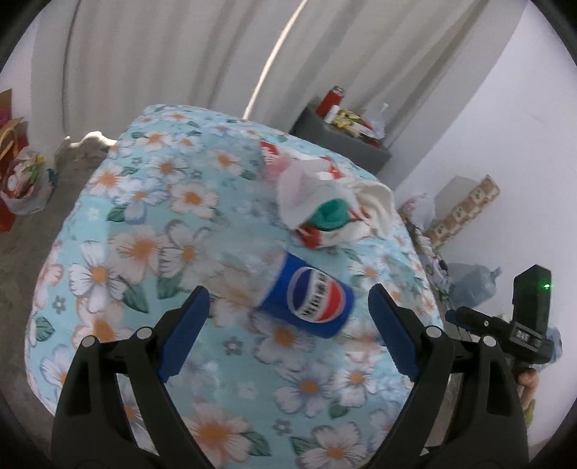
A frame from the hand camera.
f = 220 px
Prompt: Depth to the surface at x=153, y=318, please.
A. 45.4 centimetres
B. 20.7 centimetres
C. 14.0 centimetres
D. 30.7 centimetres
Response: C.

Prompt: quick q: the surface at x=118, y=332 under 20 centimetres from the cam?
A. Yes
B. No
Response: A.

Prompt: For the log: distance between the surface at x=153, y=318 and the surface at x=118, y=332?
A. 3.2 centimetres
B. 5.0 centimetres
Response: A.

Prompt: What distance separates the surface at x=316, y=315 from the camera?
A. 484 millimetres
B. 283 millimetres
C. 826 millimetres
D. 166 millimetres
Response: D.

